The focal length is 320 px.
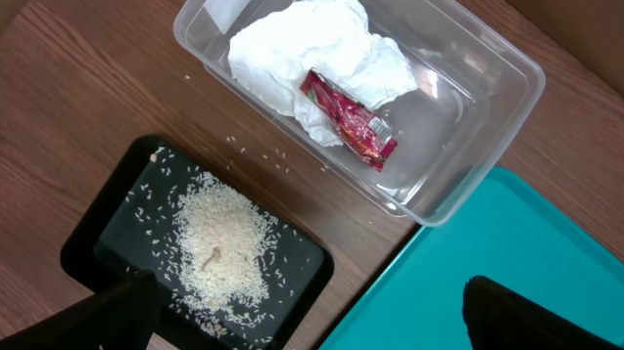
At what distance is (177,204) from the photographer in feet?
1.294

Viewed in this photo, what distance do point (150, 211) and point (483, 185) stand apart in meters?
0.417

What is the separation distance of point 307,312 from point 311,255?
0.068m

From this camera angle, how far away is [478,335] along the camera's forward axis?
0.087 m

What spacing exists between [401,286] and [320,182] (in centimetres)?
16.5

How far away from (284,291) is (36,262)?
1.030 feet

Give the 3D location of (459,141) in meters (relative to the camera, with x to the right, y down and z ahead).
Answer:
(0.184, -0.042, 0.393)

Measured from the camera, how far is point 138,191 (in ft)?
1.294

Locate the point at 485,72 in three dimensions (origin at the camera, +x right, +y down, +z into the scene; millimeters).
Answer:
(188, -111, 341)

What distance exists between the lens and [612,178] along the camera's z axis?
400 millimetres

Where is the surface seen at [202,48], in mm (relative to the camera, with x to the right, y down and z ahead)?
(-122, -141, 355)

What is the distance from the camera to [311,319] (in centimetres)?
39.6

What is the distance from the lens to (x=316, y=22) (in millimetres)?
375

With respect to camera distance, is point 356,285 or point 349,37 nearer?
point 349,37

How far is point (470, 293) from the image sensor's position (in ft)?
0.301

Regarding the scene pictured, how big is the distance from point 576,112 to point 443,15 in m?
0.241

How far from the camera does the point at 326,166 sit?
39.8 cm

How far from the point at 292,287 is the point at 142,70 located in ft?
1.088

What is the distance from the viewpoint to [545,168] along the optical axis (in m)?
0.400
